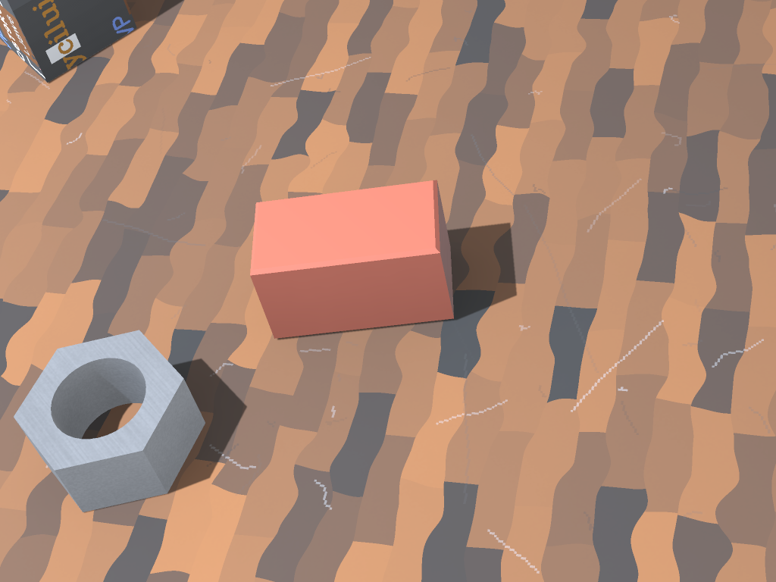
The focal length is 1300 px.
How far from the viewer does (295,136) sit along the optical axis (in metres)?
0.41

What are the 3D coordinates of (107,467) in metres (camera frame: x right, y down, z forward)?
(-0.069, 0.043, 0.319)

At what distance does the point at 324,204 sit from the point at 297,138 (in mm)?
68

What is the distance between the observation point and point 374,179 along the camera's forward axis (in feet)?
1.28

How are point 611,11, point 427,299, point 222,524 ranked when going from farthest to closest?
point 611,11 → point 427,299 → point 222,524

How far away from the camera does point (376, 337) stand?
353 mm

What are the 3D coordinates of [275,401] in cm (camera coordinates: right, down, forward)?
(-3.0, 2.9, 34.5)

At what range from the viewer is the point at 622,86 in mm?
399

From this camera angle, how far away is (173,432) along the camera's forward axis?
0.33 meters

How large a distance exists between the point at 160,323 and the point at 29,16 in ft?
0.42

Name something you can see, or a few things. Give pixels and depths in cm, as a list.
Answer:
- block (352, 260): 33.3 cm

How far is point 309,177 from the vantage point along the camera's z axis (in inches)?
15.63

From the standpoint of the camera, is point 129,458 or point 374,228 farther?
point 374,228

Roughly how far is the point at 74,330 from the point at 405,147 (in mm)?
113

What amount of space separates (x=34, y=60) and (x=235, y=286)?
129mm

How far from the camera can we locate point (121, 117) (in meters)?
0.43

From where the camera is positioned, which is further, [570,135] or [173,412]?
[570,135]

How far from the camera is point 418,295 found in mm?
343
